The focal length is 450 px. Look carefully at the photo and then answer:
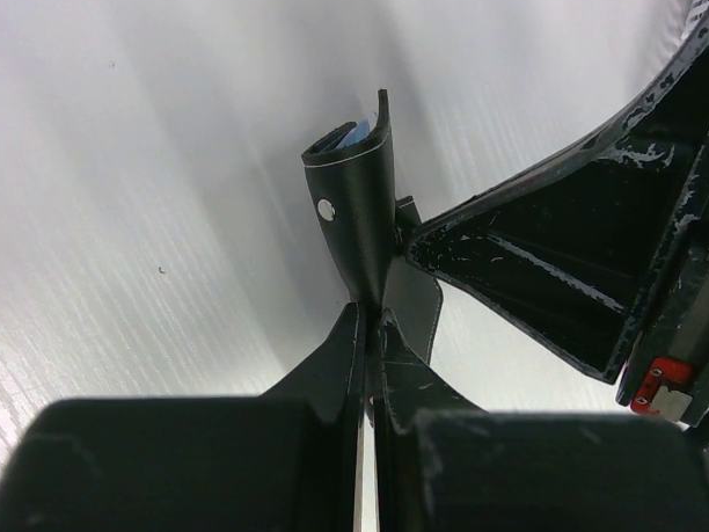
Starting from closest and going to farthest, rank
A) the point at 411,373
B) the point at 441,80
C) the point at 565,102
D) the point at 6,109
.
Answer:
the point at 411,373 → the point at 6,109 → the point at 441,80 → the point at 565,102

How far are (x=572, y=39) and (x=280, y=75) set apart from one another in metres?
0.16

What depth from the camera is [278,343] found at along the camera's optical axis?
0.20 metres

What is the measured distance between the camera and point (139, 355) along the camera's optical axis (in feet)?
0.58

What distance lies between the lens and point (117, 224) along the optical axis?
171mm

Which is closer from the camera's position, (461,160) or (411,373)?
(411,373)

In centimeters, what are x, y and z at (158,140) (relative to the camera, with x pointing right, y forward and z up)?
(-7.5, 17.4, 4.8)

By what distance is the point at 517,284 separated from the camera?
14.3cm

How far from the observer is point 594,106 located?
247mm

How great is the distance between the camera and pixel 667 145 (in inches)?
3.90

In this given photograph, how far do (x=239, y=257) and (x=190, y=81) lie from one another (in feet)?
0.23

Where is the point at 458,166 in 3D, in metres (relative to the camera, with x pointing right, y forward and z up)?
(0.051, 0.220, 0.049)

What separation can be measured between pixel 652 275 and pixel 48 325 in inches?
7.67

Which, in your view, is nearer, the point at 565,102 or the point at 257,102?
the point at 257,102

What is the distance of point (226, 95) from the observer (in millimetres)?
181

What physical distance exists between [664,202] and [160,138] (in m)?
0.17

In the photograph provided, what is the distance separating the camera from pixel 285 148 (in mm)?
191

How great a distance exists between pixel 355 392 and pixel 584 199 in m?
0.08

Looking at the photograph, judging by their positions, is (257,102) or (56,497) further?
(257,102)

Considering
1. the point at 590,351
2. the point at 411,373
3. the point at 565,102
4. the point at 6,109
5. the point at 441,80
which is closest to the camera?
the point at 411,373

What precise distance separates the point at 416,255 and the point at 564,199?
57 millimetres

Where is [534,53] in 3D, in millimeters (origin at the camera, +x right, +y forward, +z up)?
(94, 230, 110)

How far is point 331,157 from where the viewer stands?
0.12 m
